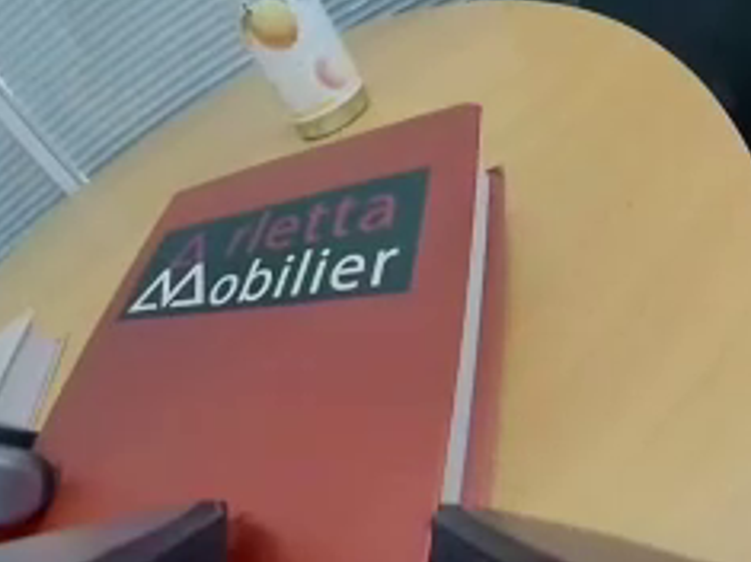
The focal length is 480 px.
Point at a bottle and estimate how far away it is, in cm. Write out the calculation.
Pixel: (286, 27)
Endpoints: (250, 52), (323, 12)
Size in pixels = sqrt((323 - 250)^2 + (52 - 12)^2) = 83 px
Actual size: about 6.4 cm
Depth = focal length * actual size / size in pixels = 480 * 6.4 / 83 = 37.0 cm
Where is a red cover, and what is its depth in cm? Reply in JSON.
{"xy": [305, 407], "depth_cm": 12.2}
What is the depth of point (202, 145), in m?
0.583
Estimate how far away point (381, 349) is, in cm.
12.4
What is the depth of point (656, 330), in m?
0.142
